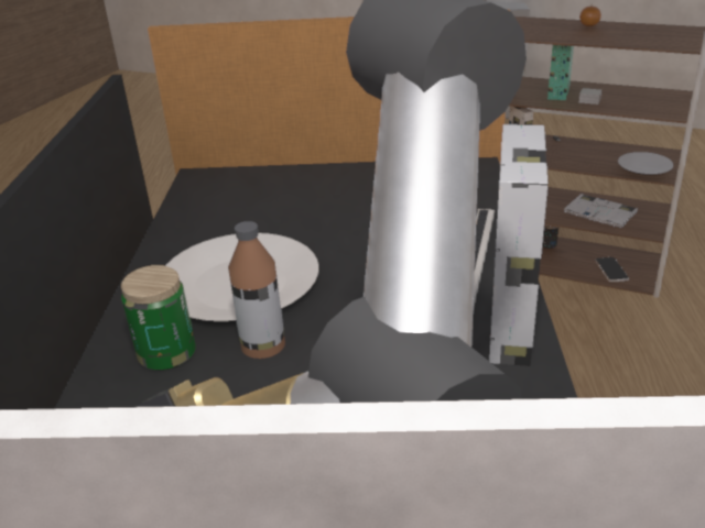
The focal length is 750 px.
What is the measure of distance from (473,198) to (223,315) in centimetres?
70.5

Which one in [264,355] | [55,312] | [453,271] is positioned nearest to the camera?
[453,271]

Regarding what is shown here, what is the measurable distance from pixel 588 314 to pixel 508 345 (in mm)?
1732

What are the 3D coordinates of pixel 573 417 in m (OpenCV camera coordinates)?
(0.106, 0.074, 0.362)

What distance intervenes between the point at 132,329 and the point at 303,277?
0.981ft

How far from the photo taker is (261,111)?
157.2 centimetres

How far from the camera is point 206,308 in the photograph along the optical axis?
46.13 inches

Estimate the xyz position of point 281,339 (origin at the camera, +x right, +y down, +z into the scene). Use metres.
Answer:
(-0.102, 0.108, 1.078)

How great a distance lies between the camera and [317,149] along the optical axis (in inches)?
63.51

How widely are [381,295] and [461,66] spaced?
17.5 cm

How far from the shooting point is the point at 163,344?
1032 mm

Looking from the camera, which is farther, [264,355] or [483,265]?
[483,265]

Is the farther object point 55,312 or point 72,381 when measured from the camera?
point 55,312

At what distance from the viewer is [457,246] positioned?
48.0cm

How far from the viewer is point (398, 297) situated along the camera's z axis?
0.463 m

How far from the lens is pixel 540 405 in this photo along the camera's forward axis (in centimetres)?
37.1

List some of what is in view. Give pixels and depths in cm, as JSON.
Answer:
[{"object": "box", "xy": [518, 243], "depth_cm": 92.9}, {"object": "jar", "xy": [158, 317], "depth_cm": 100.8}, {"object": "bottle", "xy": [256, 295], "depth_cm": 101.5}]

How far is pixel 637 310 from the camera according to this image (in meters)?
2.634
